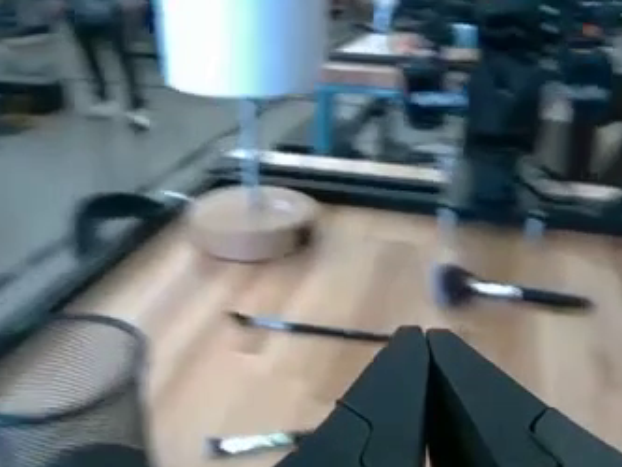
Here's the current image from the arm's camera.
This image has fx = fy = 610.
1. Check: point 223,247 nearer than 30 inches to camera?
Yes.
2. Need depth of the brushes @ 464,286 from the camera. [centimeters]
Around 57 centimeters.
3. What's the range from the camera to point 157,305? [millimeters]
Around 558 millimeters.
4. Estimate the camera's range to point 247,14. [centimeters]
Around 55 centimeters.
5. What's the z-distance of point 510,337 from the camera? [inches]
Around 20 inches.
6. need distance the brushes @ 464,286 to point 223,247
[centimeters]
Around 25 centimeters.
